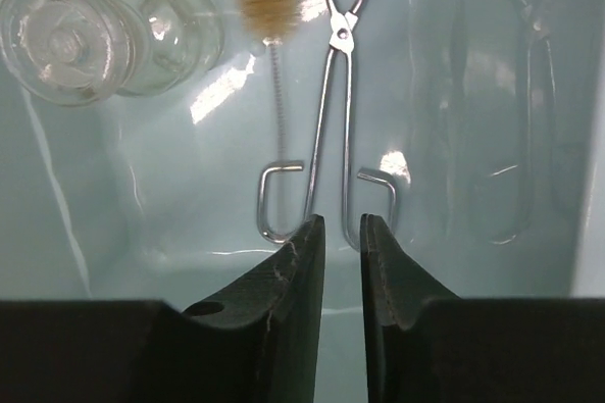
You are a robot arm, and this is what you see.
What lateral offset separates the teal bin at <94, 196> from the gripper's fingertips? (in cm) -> Close to 12.8 cm left.
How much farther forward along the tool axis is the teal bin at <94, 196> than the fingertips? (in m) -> About 0.050 m.
